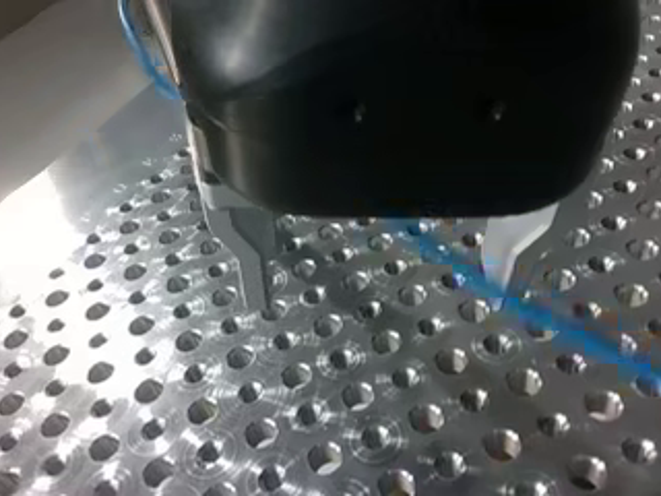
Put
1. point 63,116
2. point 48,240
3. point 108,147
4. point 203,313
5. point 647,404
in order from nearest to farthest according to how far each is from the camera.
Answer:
point 647,404 → point 203,313 → point 48,240 → point 108,147 → point 63,116

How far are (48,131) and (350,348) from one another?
224 millimetres

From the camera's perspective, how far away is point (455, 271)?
20.1cm

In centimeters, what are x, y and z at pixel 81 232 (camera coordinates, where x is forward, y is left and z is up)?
(25.5, 10.0, 0.6)

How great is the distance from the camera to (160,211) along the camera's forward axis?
25.6cm

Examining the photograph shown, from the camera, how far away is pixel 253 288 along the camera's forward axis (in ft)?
0.581

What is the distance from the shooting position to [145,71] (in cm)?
35.7

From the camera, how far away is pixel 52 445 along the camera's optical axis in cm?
18.0

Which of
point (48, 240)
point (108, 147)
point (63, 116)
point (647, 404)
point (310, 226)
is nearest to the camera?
point (647, 404)

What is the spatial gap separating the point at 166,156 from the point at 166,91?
0.203ft

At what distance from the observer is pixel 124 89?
34.6 cm

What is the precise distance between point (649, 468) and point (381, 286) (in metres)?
0.091

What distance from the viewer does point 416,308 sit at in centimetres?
19.2

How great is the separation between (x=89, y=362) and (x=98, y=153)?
131 millimetres

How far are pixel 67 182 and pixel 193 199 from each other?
0.224 ft

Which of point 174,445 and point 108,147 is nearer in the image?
point 174,445

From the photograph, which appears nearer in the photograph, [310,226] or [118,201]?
[310,226]

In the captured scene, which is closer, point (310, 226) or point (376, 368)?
point (376, 368)

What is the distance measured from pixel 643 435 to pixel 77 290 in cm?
18.7

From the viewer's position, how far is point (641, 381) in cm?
16.1

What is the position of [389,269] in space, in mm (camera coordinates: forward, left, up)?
(208, -20, -7)

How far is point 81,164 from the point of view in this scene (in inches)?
11.57

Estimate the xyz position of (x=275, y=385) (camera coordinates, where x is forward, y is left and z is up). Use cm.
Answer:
(18.1, 1.6, -4.0)
